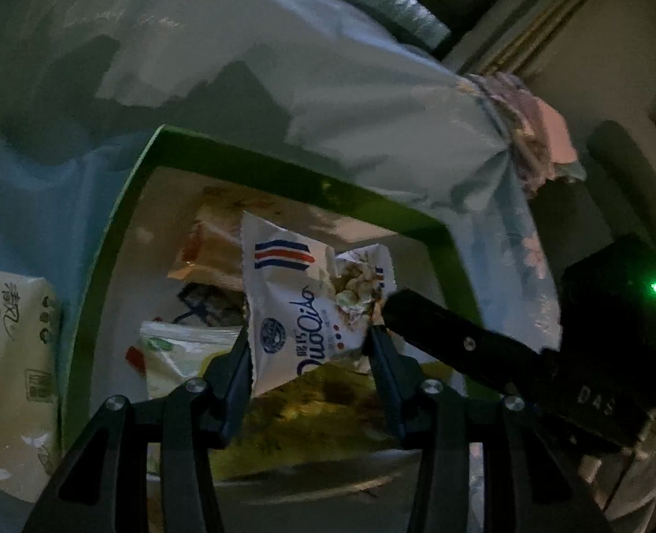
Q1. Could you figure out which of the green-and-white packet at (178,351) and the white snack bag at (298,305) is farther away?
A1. The green-and-white packet.

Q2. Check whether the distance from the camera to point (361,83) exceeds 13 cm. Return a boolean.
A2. True

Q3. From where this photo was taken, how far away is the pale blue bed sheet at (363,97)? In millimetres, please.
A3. 327 mm.

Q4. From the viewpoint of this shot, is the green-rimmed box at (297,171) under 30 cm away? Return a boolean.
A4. True

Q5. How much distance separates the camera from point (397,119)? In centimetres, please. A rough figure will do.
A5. 37 cm.

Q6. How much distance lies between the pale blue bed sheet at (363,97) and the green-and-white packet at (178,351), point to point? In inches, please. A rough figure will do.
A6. 14 in.

